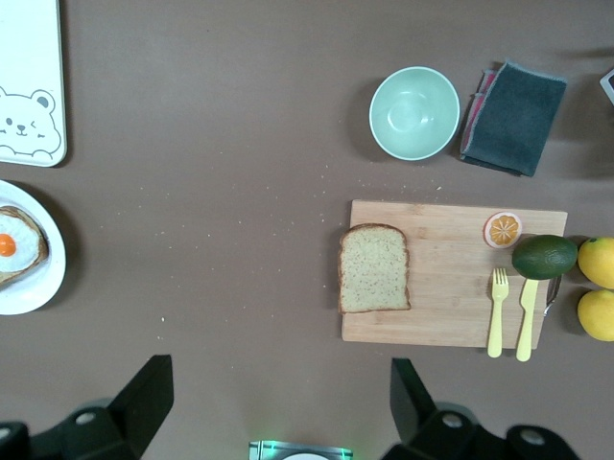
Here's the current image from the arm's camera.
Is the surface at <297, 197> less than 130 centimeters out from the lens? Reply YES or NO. YES
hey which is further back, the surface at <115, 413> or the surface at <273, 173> the surface at <273, 173>
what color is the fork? The fork is yellow.
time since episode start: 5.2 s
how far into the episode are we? 5.2 s
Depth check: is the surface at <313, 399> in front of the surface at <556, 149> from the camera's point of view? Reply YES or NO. NO
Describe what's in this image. A top-down view of a table with a wooden board holding bread, an avocado, a citrus slice and yellow utensils, plus a bowl, folded cloth, two yellow fruits and a plate with egg on toast, with dark gripper parts at the bottom edge.
